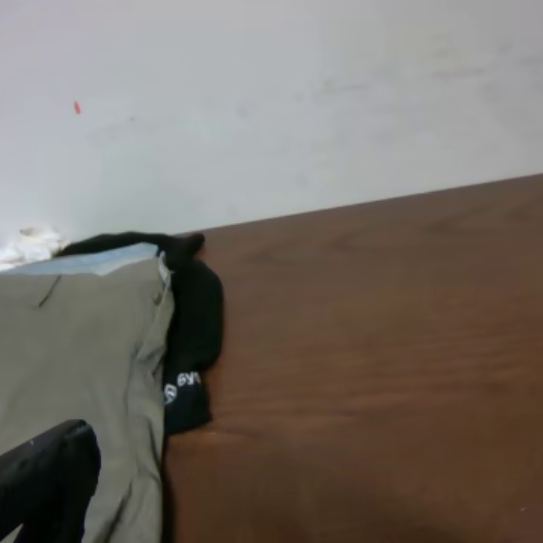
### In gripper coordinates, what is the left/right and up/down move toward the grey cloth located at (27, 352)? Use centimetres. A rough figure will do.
23 centimetres to the left, then 14 centimetres down

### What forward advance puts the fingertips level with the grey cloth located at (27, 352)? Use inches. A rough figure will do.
about 9 inches

